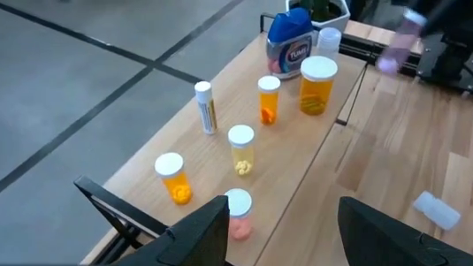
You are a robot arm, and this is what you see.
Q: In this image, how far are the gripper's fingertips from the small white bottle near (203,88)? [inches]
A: 9.8 in
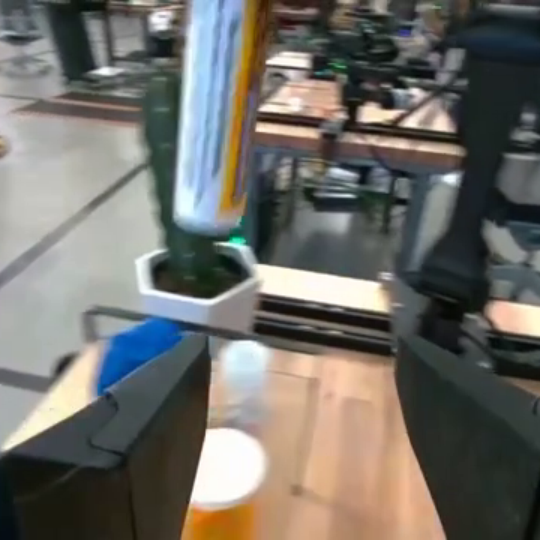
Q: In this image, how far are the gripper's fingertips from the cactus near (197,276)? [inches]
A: 17.3 in
